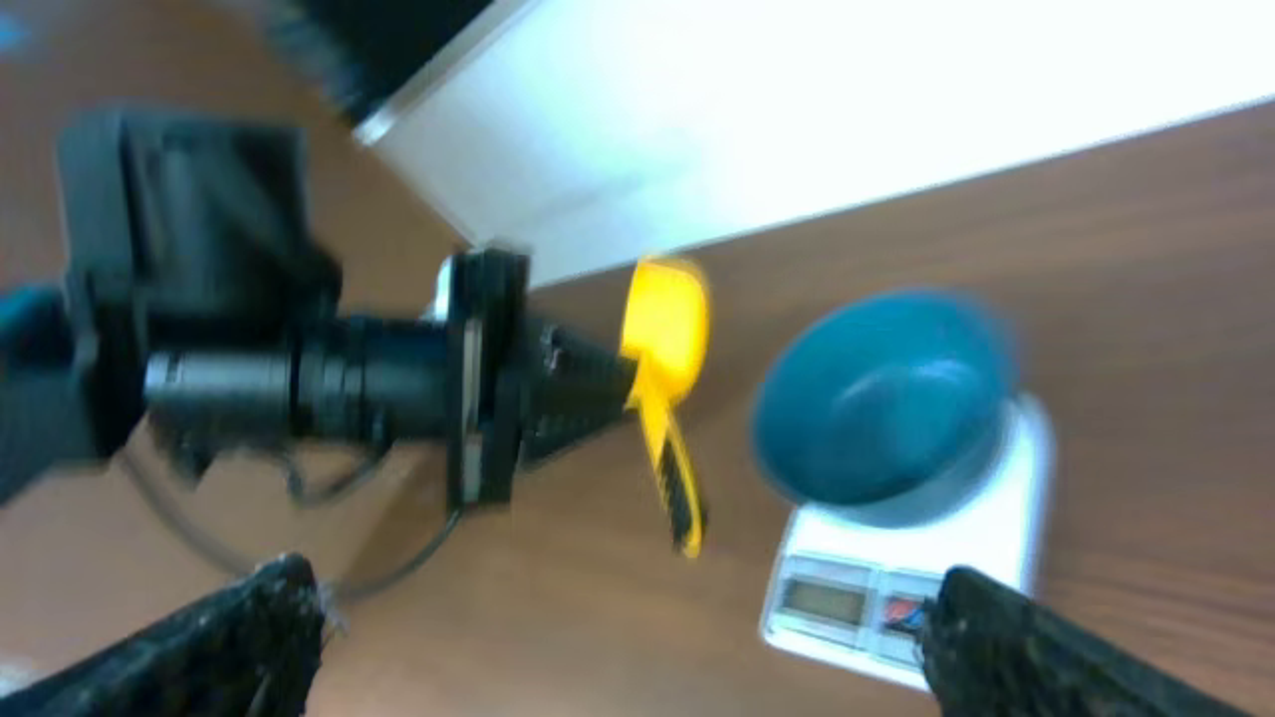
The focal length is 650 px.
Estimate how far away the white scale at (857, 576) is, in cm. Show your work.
Real size: about 19.5 cm
Edge pixels: (771, 644), (1045, 506)
Size in the image = sqrt((1045 - 771)^2 + (644 - 506)^2) = 307 px
Distance from the camera = focal length * real size / size in the image = 650 * 19.5 / 307 = 41.3 cm
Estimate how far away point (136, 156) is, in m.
0.206
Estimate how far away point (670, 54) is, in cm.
67.9
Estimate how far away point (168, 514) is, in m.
0.815
